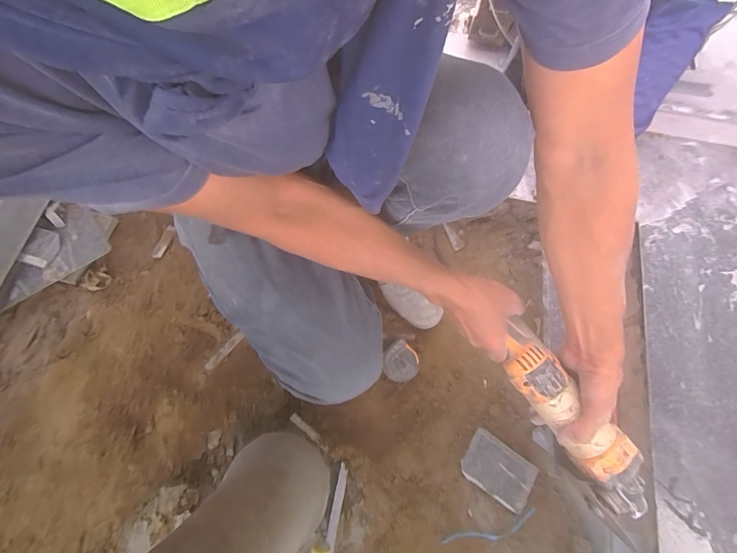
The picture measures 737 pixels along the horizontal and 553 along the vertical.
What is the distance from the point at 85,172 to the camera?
0.184m

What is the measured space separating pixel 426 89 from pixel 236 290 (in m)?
0.304

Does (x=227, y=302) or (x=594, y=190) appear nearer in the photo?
(x=594, y=190)

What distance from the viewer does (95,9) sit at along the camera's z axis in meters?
0.100

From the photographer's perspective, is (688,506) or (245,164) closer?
(245,164)

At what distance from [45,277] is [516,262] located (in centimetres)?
96.4

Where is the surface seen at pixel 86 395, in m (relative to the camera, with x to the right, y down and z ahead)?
(-0.526, 0.221, 0.618)

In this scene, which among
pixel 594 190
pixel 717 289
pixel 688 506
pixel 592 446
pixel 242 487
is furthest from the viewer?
pixel 717 289

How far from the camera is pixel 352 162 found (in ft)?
0.907

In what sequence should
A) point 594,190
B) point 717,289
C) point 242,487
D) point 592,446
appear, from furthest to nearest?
1. point 717,289
2. point 592,446
3. point 242,487
4. point 594,190

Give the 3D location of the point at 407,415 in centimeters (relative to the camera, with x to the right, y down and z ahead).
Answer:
(7.3, 26.1, 61.9)

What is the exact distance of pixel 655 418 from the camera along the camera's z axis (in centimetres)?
53.7

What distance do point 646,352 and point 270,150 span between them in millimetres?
686

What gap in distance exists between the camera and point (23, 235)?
63.9cm

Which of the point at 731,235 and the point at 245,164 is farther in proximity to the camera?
the point at 731,235

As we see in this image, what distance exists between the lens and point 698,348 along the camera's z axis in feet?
1.877

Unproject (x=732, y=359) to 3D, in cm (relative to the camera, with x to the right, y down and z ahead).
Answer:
(62.3, 14.2, 56.5)

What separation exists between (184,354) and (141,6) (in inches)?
27.14

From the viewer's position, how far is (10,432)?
23.34 inches

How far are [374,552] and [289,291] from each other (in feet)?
1.511

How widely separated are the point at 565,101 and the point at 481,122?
0.063m

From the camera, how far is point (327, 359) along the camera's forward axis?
1.264 feet

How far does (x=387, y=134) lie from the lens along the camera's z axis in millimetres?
223
